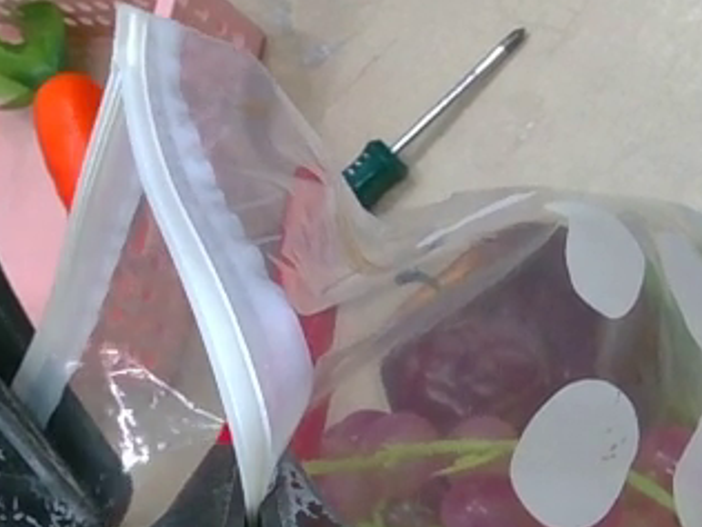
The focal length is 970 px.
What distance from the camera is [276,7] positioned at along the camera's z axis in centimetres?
49.6

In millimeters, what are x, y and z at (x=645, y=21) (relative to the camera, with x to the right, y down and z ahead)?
(115, -96, 387)

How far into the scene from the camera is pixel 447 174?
417 millimetres

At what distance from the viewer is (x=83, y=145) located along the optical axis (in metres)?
0.490

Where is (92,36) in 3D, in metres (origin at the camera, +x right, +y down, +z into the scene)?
(-0.152, -0.133, 0.549)

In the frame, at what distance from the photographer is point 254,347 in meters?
0.131

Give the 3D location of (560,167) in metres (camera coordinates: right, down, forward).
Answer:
(0.082, -0.038, 0.390)

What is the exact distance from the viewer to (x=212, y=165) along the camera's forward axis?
163 mm

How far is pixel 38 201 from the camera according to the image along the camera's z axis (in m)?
0.552

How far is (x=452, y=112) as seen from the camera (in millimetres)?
424

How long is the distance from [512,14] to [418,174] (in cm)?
8.0

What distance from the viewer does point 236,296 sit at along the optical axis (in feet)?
0.450

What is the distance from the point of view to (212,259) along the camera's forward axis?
0.140 meters

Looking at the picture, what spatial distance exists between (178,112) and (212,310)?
0.049m
